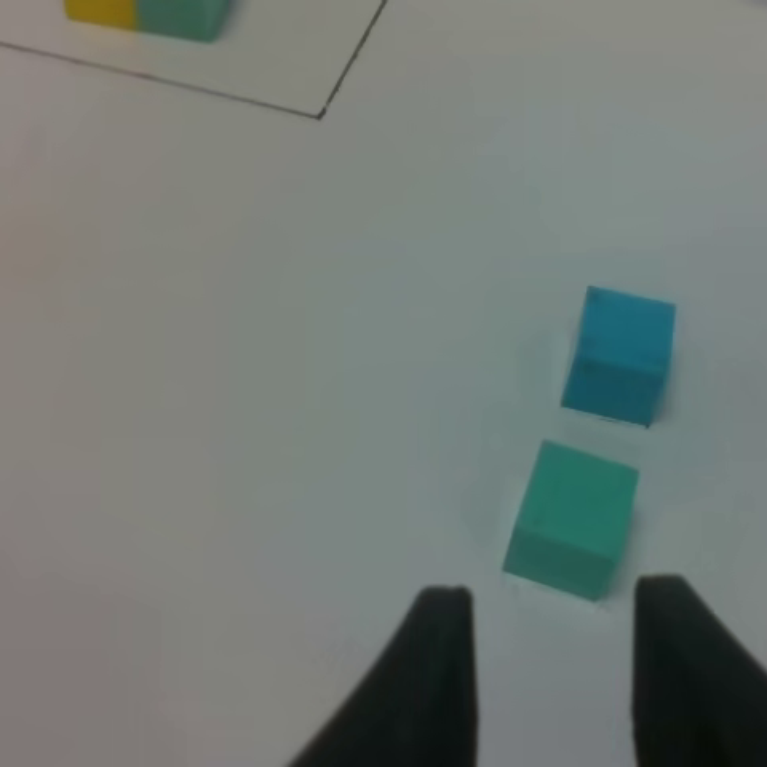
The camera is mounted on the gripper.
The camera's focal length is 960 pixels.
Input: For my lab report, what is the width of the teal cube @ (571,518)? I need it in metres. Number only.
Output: 0.041
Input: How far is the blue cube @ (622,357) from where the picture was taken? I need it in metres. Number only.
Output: 0.405
